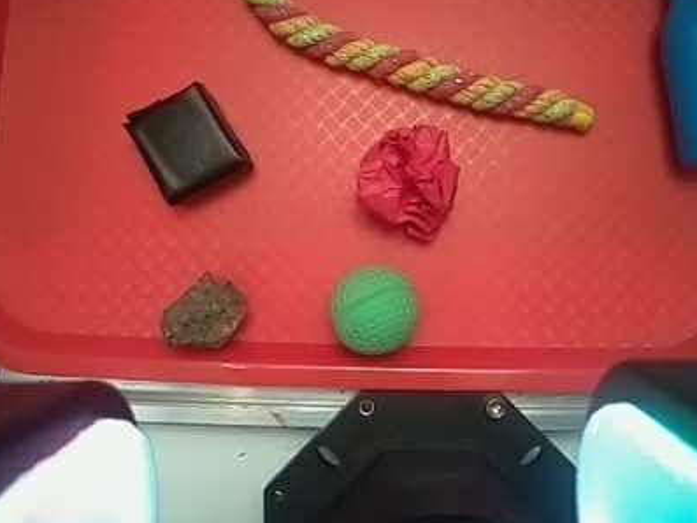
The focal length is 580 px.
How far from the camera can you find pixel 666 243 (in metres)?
0.293

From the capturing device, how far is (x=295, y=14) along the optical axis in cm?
28.0

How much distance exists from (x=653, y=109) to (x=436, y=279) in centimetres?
14.5

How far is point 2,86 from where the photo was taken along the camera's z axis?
29.0 centimetres

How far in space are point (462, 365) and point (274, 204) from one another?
121 mm

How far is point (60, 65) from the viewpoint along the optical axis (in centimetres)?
29.0

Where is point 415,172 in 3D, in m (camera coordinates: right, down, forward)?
(0.030, -0.040, 0.260)

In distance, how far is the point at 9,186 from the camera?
0.291 meters

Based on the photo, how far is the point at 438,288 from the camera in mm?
294

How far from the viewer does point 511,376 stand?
280 millimetres

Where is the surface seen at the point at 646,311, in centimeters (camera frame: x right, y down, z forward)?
(15.2, 2.6, 29.3)

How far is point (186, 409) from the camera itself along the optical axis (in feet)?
0.967

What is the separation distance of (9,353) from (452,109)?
0.254 m

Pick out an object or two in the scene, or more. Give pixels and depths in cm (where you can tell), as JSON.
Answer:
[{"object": "grey-brown rock", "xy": [202, 311], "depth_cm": 27.8}, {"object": "wrinkly red wad", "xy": [411, 181], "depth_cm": 26.6}, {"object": "black block", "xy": [188, 141], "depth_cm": 27.0}, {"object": "striped rope", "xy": [392, 69]}, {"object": "ball", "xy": [374, 311], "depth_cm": 26.9}]

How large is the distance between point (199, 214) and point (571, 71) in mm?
206
